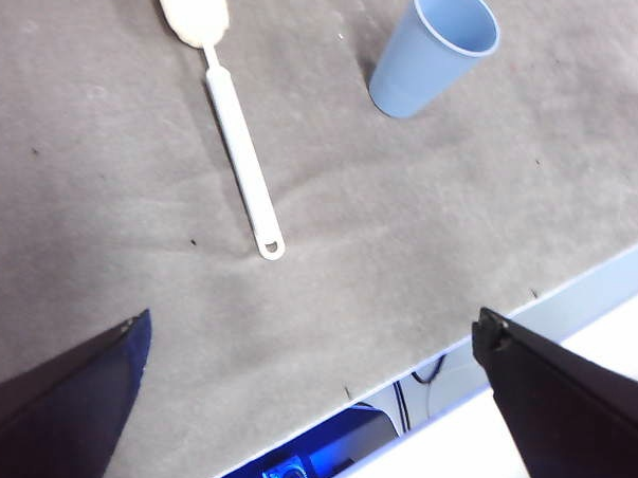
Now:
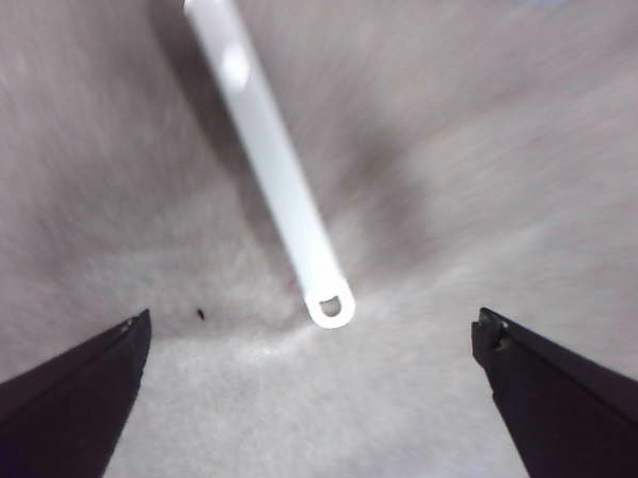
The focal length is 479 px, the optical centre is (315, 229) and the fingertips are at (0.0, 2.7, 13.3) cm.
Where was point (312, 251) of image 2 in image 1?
[264, 215]
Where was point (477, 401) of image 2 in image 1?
[352, 315]
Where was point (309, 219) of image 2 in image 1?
[263, 197]
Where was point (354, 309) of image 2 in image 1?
[285, 251]
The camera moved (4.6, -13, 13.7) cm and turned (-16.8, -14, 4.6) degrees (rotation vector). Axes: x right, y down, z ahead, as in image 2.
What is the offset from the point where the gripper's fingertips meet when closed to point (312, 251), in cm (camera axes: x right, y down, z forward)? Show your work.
Same point in image 1: (264, 215)
Lens distortion: small
Corrected for the turn = (264, 215) rotated by (16.8, 14, -4.6) degrees = (376, 68)
Disparity in y = 68 − 251 = -183 px
Pixels from centre = 68 − 229 = -161 px
Depth = (focal length × move down − pixels from centre × move ahead) ÷ disparity = (479 × (-13) − (-161) × 13.7) ÷ (-183) = (-6227 − (-2205.7)) ÷ (-183) = -4021.3 ÷ (-183) = 22.0 cm
Right of the camera = (x − centre x) × depth ÷ focal length = (312 − 315) × 22.0 ÷ 479 = -0.1 cm
Down from the camera = (y − centre y) × depth ÷ focal length = (251 − 229) × 22.0 ÷ 479 = 1.0 cm
Offset = (right, down, depth) − fingertips = (-0.1, 1.0, 22.0) − (0.0, 2.7, 13.3) = (-0.1, -1.7, 8.7) cm
Is that point where the fingertips would close? no
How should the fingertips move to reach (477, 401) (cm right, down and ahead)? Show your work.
Same point in image 1: (352, 315)
Lens distortion: small
Corrected for the turn = (352, 315) rotated by (16.8, 14, -4.6) degrees = (476, 165)
Disparity in y = 165 − 401 = -236 px
Pixels from centre = 165 − 229 = -64 px
Depth = (focal length × move down − pixels from centre × move ahead) ÷ disparity = (479 × (-13) − (-64) × 13.7) ÷ (-236) = (-6227 − (-876.8)) ÷ (-236) = -5350.2 ÷ (-236) = 22.7 cm
Right of the camera = (x − centre x) × depth ÷ focal length = (477 − 315) × 22.7 ÷ 479 = 7.7 cm
Down from the camera = (y − centre y) × depth ÷ focal length = (401 − 229) × 22.7 ÷ 479 = 8.2 cm
Offset = (right, down, depth) − fingertips = (7.7, 8.2, 22.7) − (0.0, 2.7, 13.3) = (7.7, 5.5, 9.4) cm
Is that point where the fingertips would close? no
